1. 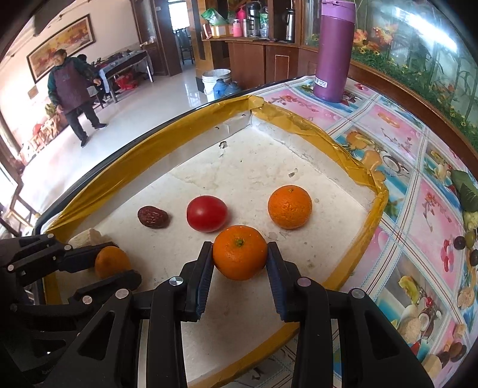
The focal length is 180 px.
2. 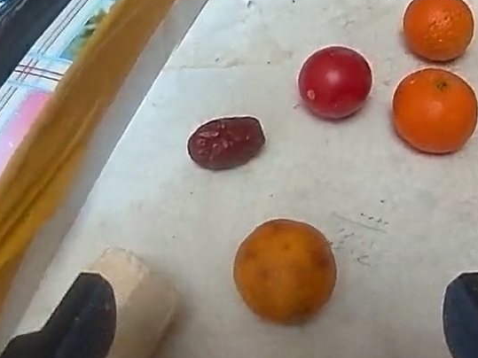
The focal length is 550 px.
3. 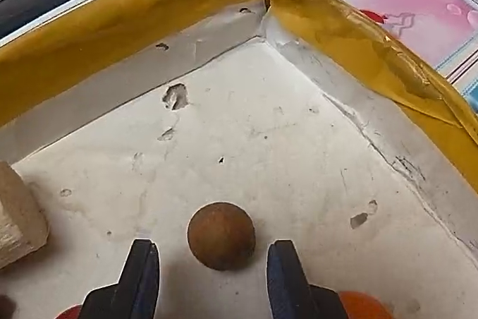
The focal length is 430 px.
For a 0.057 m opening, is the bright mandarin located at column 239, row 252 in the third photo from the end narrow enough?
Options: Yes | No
Yes
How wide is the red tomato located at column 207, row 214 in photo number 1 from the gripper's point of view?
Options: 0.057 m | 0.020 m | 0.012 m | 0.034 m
0.034 m
